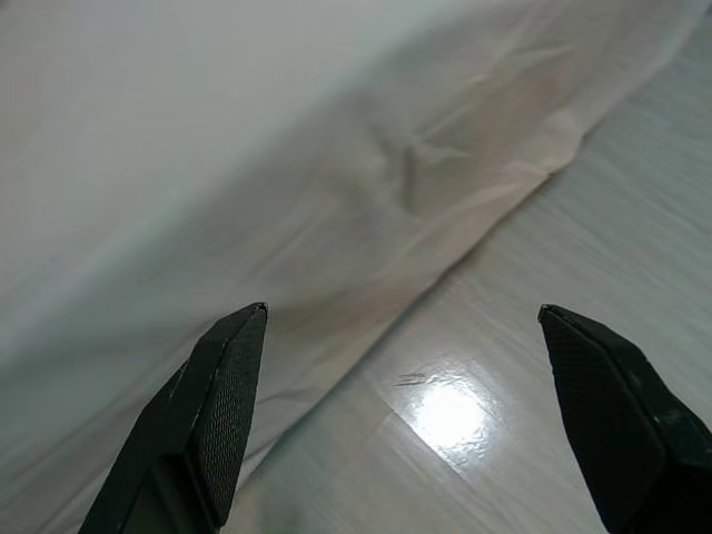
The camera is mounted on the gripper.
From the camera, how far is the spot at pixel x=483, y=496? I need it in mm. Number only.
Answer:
524
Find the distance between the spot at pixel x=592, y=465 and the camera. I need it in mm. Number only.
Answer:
84
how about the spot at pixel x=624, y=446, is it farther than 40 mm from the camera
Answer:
yes
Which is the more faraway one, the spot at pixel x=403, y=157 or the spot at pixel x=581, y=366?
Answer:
spot at pixel x=403, y=157
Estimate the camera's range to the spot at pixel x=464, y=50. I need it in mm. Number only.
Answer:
199
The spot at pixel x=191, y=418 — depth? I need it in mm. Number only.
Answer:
70
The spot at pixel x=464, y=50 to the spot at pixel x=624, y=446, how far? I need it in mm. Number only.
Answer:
174
